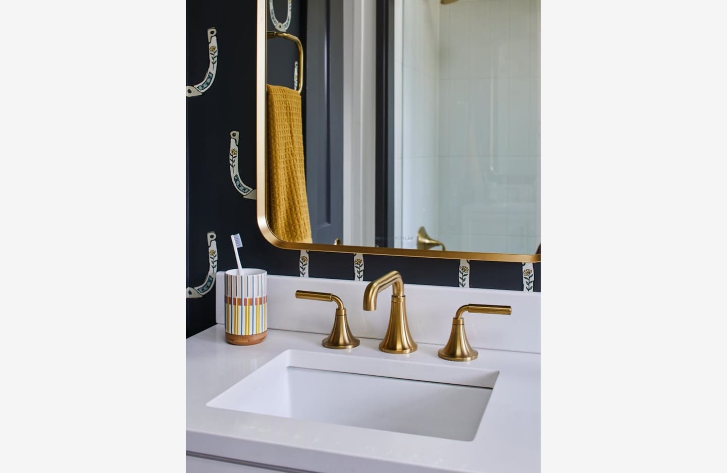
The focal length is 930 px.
wondering how long the striped ceramic cup is
(in feet) Answer: ~0.4 feet
Please give distance of the white toothbrush at 237,254 from the gold faucet at 396,315. (in feet) Answer: ~0.9 feet
How wide does the gold faucet at 396,315 measure (feet)? Answer: ~0.2 feet
Planning a pinch grasp on the striped ceramic cup: how wide is it (feet)? Answer: ~0.2 feet
In this picture, how far from the camera is the gold faucet at 396,315 (feet)? Answer: ~4.3 feet
